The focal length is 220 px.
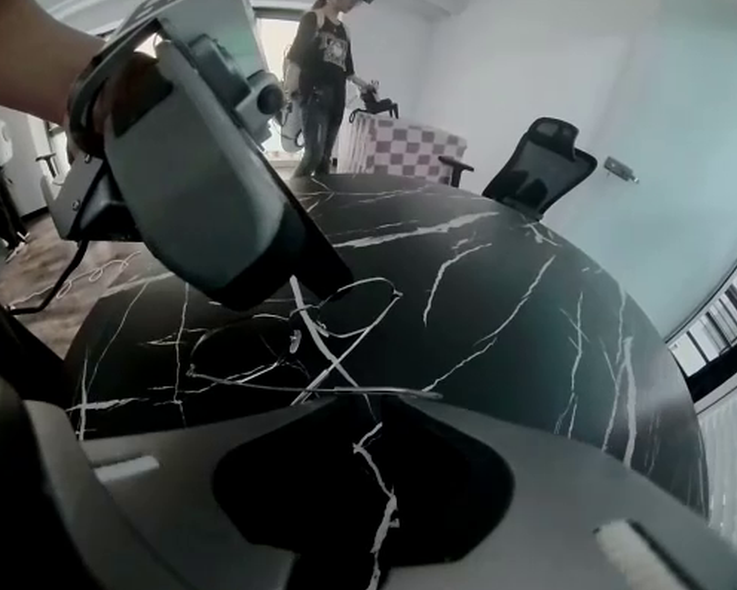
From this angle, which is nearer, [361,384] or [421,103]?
[361,384]

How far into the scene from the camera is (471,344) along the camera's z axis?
0.170m

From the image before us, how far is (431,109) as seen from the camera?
6.564 feet

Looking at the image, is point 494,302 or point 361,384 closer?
point 361,384

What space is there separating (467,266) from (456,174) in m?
1.308

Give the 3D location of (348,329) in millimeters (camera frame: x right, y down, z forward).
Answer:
(-15, 25, 162)

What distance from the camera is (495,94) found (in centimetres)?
131.4

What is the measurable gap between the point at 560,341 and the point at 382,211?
27.1cm

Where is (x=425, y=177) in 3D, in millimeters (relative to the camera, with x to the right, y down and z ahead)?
(372, -764, 1324)

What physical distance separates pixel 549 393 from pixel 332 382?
170 mm

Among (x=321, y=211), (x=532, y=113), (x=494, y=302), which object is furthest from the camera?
(x=532, y=113)

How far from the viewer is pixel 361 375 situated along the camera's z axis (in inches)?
5.49

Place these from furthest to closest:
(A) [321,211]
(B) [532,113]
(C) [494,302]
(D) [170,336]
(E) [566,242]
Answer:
(B) [532,113]
(E) [566,242]
(A) [321,211]
(C) [494,302]
(D) [170,336]

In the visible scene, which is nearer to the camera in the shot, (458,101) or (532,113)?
(532,113)

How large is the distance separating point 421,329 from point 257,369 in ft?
0.395

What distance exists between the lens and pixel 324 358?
0.469ft

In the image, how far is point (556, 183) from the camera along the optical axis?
89.6 cm

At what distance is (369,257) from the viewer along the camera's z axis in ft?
0.740

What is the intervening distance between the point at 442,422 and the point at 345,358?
8.7 centimetres

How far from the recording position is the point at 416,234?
0.277 meters

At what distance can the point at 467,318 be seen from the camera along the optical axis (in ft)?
0.617

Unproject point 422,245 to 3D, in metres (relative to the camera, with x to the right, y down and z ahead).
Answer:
(0.065, -0.059, 0.259)

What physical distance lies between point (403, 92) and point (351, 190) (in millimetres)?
2939
